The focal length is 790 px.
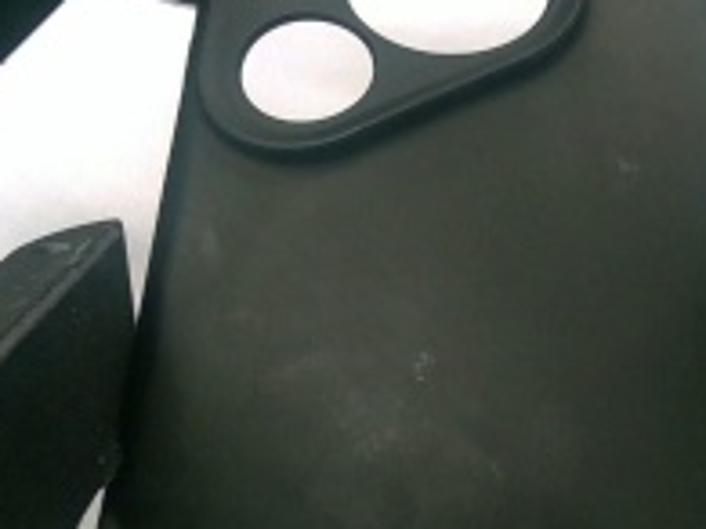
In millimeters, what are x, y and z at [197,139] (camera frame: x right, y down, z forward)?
(-18, -15, 94)

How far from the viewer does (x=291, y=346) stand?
81mm

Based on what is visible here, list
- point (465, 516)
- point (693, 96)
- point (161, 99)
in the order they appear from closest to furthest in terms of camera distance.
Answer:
point (465, 516)
point (693, 96)
point (161, 99)

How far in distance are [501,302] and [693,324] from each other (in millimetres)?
20

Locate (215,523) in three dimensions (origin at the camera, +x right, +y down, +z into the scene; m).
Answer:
(-0.013, 0.025, 0.075)

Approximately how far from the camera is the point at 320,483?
0.075 m

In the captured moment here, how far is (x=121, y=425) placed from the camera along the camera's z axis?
82 mm

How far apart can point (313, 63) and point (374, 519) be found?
0.786 feet

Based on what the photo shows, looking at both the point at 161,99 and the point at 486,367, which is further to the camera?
the point at 161,99

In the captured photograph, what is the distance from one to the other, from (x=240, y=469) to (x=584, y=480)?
0.033m

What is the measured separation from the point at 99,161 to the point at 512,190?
262mm

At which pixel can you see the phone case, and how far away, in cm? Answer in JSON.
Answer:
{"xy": [443, 389], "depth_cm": 7.9}

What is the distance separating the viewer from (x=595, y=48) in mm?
98

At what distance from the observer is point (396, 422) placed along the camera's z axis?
0.255ft

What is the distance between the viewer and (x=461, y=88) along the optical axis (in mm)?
95

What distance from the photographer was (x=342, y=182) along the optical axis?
9.0 cm

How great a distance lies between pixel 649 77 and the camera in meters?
0.096
